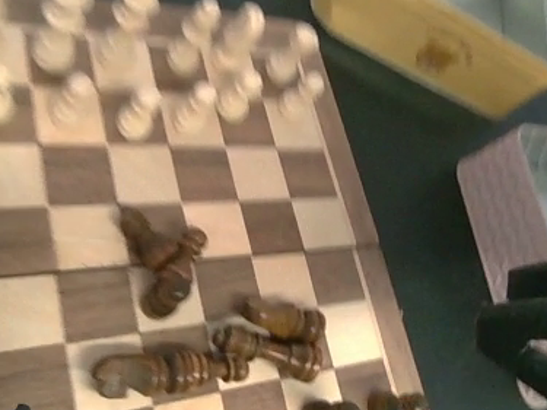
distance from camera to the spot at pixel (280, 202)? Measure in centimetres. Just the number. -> 29.3
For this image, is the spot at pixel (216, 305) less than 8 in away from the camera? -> no
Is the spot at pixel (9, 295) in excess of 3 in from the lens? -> yes
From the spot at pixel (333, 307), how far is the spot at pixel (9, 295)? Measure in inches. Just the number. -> 6.0
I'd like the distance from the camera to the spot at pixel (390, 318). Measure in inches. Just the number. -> 11.8
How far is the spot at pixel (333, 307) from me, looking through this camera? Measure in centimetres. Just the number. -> 28.4
